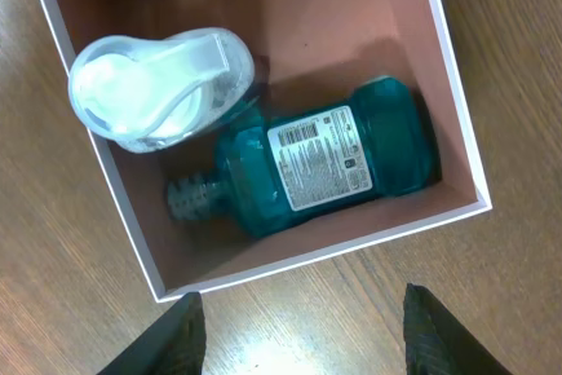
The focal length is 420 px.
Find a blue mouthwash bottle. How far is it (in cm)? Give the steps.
Location: (341, 155)
Edges: (284, 119), (313, 216)
Size in pixels = sqrt((313 - 284)^2 + (216 - 119)^2) = 101 px
Physical size ≈ 6.8 cm
Depth = focal length * physical size / size in pixels = 420 * 6.8 / 101 = 28.3 cm
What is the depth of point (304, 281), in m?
0.325
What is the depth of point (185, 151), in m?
0.308
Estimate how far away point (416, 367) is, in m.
0.082
